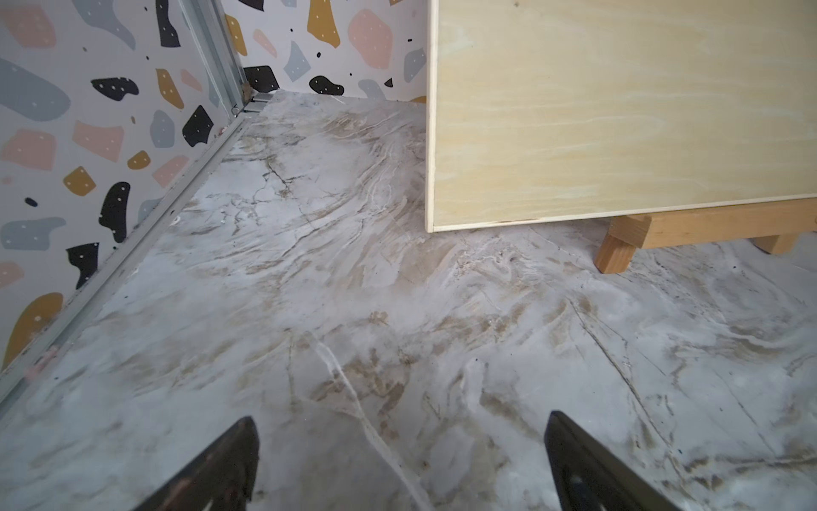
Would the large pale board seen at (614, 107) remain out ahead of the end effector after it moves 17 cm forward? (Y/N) N
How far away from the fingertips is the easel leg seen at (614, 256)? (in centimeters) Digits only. 20.3
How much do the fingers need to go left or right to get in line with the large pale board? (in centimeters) 11.4 to the right
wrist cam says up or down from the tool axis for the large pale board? up
